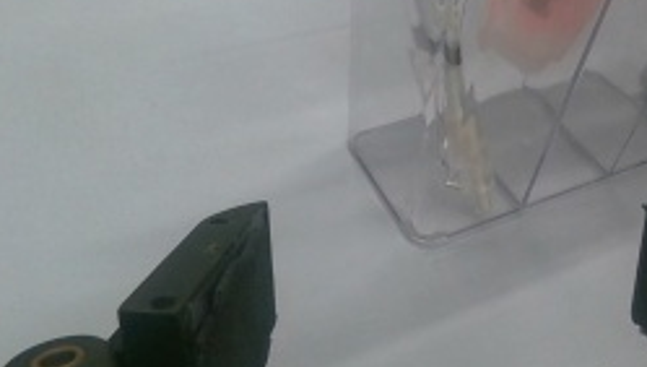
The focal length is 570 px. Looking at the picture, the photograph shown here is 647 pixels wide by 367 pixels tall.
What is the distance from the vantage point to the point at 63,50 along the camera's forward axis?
0.262 metres

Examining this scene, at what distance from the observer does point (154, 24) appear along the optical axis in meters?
0.276

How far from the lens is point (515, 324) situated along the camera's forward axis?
6.52 inches

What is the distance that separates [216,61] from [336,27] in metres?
0.059

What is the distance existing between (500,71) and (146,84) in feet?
0.504

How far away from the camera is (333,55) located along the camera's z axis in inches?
10.27

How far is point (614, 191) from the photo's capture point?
0.665 feet

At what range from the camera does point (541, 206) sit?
0.651ft

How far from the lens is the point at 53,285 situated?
0.592ft

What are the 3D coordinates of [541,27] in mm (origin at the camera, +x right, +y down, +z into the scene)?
(55, -39, 138)

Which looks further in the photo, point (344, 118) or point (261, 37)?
point (261, 37)

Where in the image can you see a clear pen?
(445, 76)

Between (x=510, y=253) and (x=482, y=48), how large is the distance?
0.075 meters

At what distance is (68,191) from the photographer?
206 mm

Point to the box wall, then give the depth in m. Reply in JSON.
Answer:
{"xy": [572, 87], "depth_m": 0.156}

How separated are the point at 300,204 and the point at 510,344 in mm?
86

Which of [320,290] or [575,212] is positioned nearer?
[320,290]

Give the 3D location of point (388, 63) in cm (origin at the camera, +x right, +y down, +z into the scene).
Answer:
(2.0, -3.6, 17.5)

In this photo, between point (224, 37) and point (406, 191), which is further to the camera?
point (224, 37)
